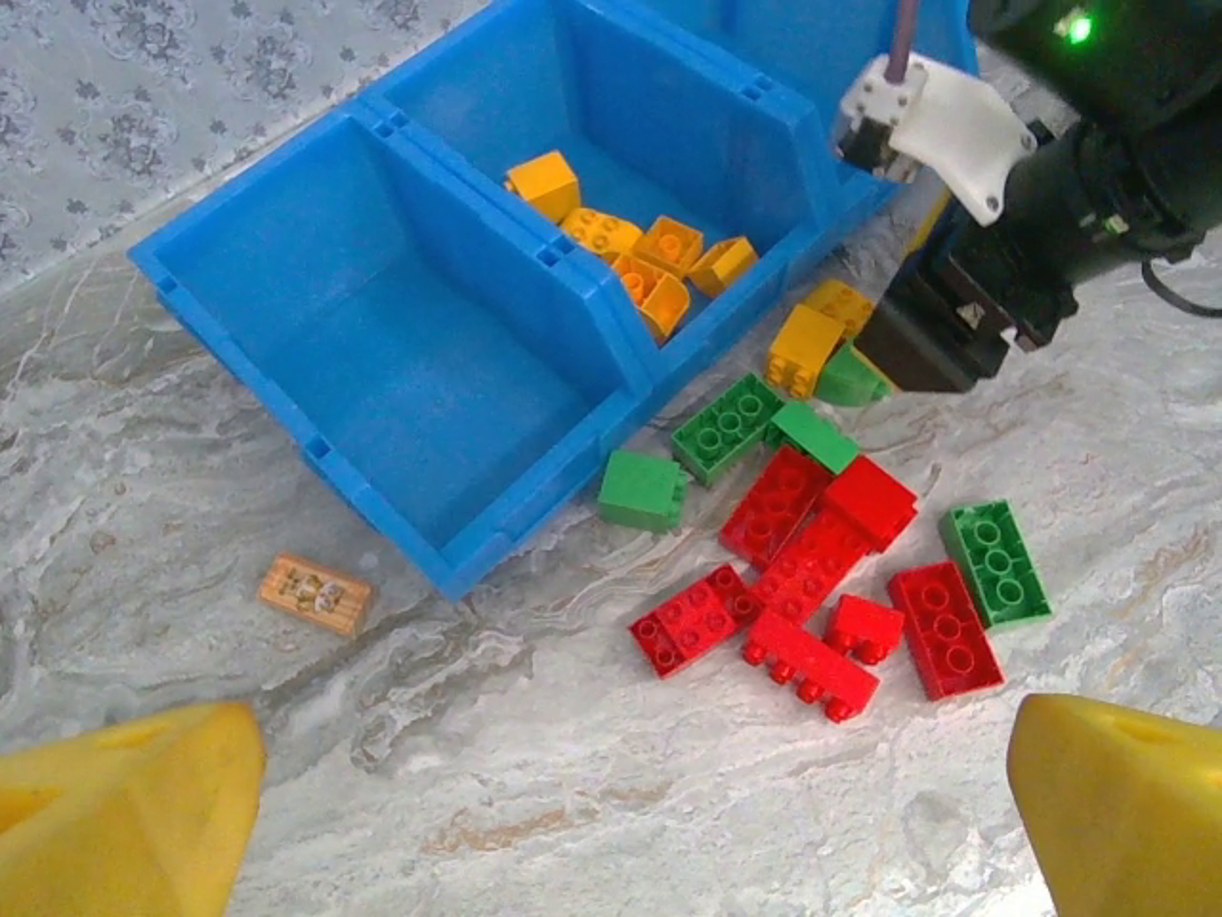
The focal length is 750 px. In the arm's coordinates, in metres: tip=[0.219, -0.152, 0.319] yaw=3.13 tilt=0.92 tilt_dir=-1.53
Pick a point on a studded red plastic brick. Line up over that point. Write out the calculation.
Studded red plastic brick: pixel (951, 654)
Where the gripper would land: (672, 815)
Gap right in the image ≈ 0.141 m
Gap up in the image ≈ 0.073 m
Image right, in the arm's axes = (cos(yaw), sin(yaw)) = (cos(3.13), sin(3.13)) = (-1.000, 0.012)
Image up, in the arm's axes = (-sin(yaw), cos(yaw)) = (-0.012, -1.000)
Move = gap right × image right + gap up × image up = 0.141 × (-1.000, 0.012) + 0.073 × (-0.012, -1.000) = (-0.142, -0.071) m
Goal = tip + move = (0.219, -0.152) + (-0.142, -0.071) = (0.077, -0.223) m
Distance to move = √((-0.142)² + (-0.071)²) = 0.159 m
Lined up already (within 0.02 m)? 0.159 ≥ 0.02, so no
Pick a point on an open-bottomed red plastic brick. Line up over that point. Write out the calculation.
Open-bottomed red plastic brick: pixel (715, 606)
Where the gripper would land: (672, 815)
Gap right in the image ≈ 0.025 m
Gap up in the image ≈ 0.097 m
Image right, in the arm's axes = (cos(yaw), sin(yaw)) = (cos(3.13), sin(3.13)) = (-1.000, 0.012)
Image up, in the arm's axes = (-sin(yaw), cos(yaw)) = (-0.012, -1.000)
Move = gap right × image right + gap up × image up = 0.025 × (-1.000, 0.012) + 0.097 × (-0.012, -1.000) = (-0.026, -0.097) m
Goal = tip + move = (0.219, -0.152) + (-0.026, -0.097) = (0.193, -0.249) m
Distance to move = √((-0.026)² + (-0.097)²) = 0.100 m
Lined up already (within 0.02 m)? 0.100 ≥ 0.02, so no
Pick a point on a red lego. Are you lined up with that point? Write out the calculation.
Red lego: pixel (829, 677)
Where the gripper would land: (672, 815)
Gap right in the image ≈ 0.077 m
Gap up in the image ≈ 0.059 m
Image right, in the arm's axes = (cos(yaw), sin(yaw)) = (cos(3.13), sin(3.13)) = (-1.000, 0.012)
Image up, in the arm's axes = (-sin(yaw), cos(yaw)) = (-0.012, -1.000)
Move = gap right × image right + gap up × image up = 0.077 × (-1.000, 0.012) + 0.059 × (-0.012, -1.000) = (-0.078, -0.058) m
Goal = tip + move = (0.219, -0.152) + (-0.078, -0.058) = (0.141, -0.210) m
Distance to move = √((-0.078)² + (-0.058)²) = 0.097 m
Lined up (within 0.02 m)? 0.097 ≥ 0.02, so no
